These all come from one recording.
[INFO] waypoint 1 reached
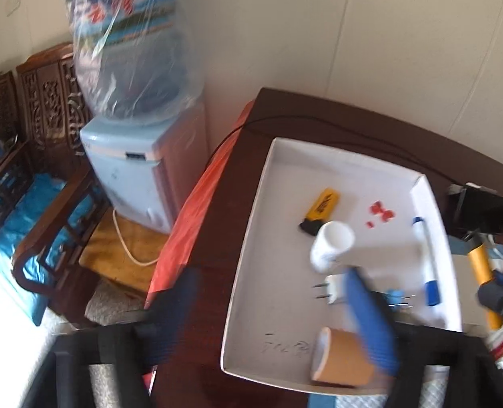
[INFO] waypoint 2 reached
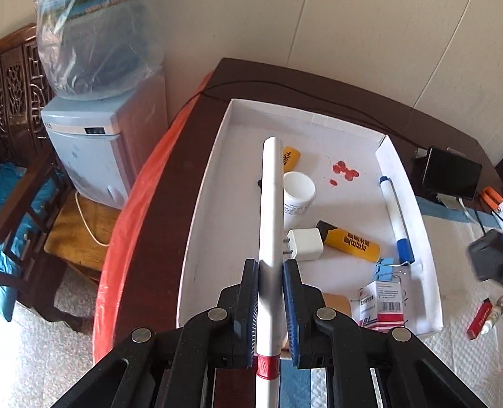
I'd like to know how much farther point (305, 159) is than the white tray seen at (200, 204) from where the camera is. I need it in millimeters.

103

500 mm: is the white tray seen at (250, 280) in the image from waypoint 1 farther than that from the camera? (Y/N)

N

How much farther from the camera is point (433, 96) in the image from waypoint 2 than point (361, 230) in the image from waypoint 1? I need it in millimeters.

219

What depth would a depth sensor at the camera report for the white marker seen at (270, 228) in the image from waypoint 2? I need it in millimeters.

124

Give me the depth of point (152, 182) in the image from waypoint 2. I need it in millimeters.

282

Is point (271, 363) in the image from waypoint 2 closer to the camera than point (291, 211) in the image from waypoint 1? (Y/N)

Y

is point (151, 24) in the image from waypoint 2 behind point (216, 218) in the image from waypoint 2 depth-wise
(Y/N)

Y

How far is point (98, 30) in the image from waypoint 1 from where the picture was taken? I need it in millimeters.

290

